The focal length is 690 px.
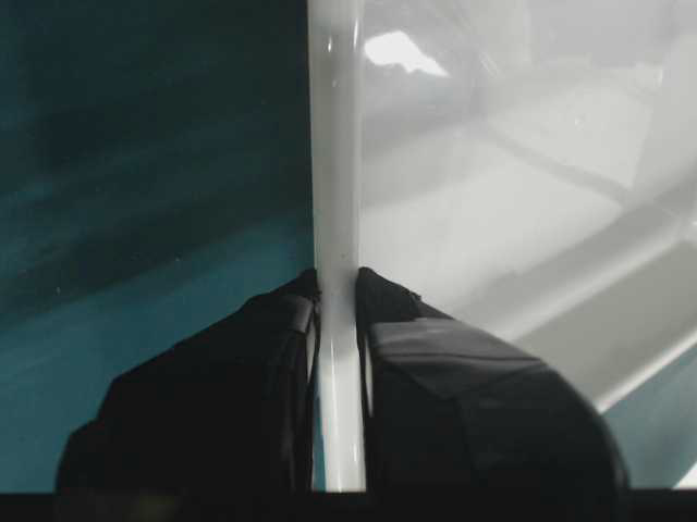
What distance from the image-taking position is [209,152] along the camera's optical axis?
0.488ft

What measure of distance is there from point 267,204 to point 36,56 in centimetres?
6.0

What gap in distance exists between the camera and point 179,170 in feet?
0.48

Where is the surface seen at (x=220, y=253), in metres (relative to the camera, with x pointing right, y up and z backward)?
(-0.027, 0.001, -0.160)

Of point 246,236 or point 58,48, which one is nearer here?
point 58,48

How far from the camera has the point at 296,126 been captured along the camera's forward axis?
16.1 centimetres

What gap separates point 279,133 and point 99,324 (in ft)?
0.19

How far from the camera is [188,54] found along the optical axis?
13.7 centimetres

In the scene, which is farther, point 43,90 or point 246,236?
point 246,236

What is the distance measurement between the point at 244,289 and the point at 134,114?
0.172 feet

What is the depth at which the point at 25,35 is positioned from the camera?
0.386ft

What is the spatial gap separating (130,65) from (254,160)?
36 millimetres

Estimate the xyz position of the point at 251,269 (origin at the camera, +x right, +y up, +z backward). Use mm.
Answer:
(-20, -3, -167)

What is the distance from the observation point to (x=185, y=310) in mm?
161

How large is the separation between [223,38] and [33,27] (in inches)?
1.46

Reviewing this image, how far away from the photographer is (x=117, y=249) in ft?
0.47

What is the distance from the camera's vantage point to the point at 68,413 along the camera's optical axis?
0.15m

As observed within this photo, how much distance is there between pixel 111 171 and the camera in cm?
13.6

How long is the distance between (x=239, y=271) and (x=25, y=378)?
5.2 cm

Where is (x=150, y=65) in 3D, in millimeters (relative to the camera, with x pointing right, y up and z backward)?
(-35, 37, -133)
